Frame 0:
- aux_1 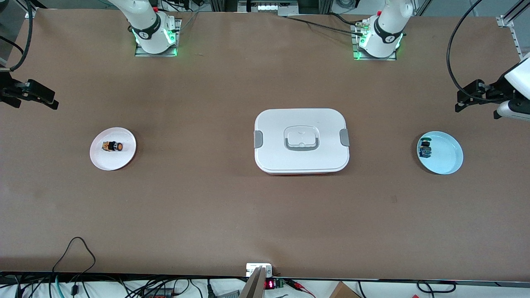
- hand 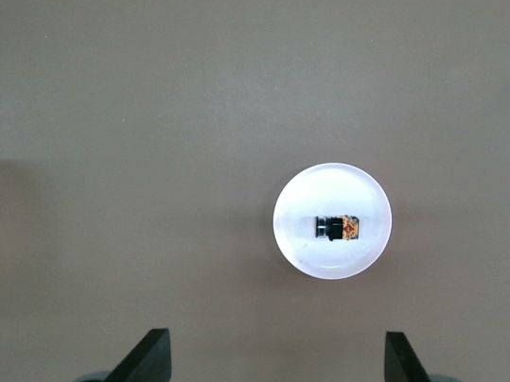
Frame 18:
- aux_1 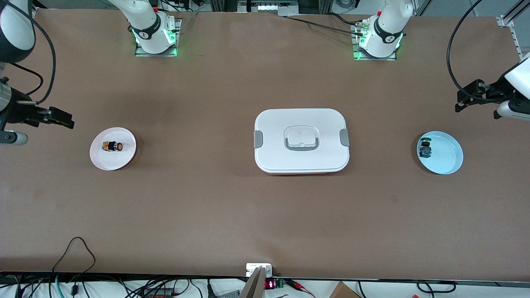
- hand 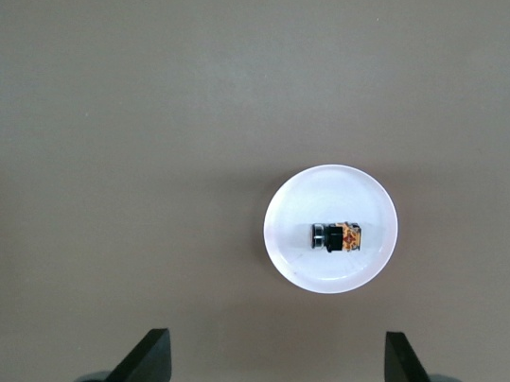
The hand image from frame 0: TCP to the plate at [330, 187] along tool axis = 0.424 meters.
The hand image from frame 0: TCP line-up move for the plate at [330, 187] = Right: 0.055 meters, up: 0.043 meters.
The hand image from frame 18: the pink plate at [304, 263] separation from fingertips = 0.368 meters.
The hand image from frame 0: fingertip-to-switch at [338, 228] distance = 0.404 meters.
